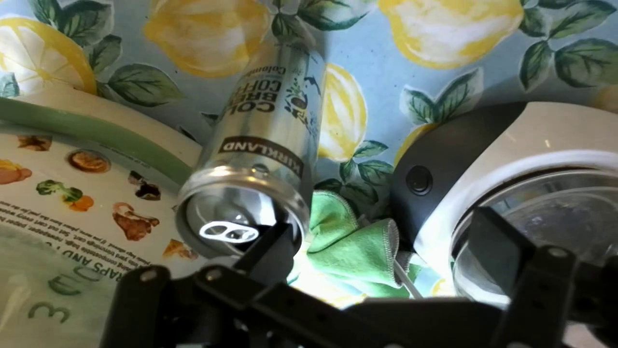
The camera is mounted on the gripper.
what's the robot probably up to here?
It looks like the gripper is reaching in to pick something up from the table, probably the can.
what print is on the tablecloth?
It has yellow lemons and green leaves on a light blue background.
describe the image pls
A dark gripper is over a lemon-print tablecloth with a silver Kirkland cold brew can, a green cloth, a white and dark grey appliance, and a printed food package.
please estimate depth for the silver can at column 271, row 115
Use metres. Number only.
0.164
